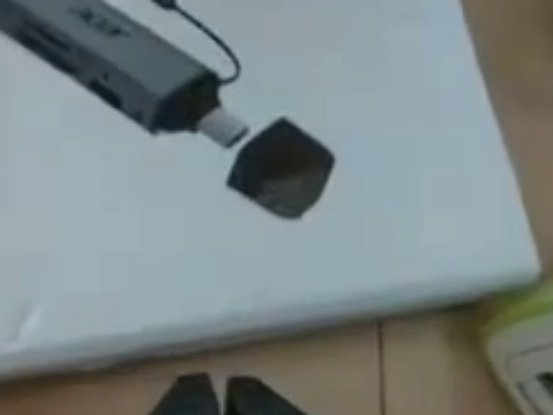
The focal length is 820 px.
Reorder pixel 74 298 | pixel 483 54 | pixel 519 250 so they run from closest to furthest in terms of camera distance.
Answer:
pixel 74 298 → pixel 519 250 → pixel 483 54

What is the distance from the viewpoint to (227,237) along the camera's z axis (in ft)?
0.36

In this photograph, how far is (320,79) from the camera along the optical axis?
0.12 m

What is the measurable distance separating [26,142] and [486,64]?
0.268 feet

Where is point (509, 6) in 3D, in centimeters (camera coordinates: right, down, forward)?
(4.0, -3.5, 15.3)

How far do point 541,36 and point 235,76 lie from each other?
0.06 meters

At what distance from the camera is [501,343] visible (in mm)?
122

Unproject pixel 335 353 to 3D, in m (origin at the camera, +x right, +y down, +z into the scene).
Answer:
(0.008, 0.022, 0.123)

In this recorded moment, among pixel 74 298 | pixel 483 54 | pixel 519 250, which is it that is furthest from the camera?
pixel 483 54

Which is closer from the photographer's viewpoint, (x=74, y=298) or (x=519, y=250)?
(x=74, y=298)

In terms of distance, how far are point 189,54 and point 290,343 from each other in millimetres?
44

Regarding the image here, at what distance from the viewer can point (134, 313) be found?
0.333 feet

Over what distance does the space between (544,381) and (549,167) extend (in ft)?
0.13

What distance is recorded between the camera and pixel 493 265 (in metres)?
0.12

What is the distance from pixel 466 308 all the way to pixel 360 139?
0.03 metres

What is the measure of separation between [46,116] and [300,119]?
0.04m

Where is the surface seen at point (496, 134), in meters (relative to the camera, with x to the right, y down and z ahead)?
(0.031, -0.010, 0.126)

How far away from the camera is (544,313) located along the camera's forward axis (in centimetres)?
11.3

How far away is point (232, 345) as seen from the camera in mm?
118

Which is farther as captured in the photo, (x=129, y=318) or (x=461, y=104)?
(x=461, y=104)

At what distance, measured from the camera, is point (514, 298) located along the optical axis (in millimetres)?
124

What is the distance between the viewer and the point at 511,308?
0.12 m
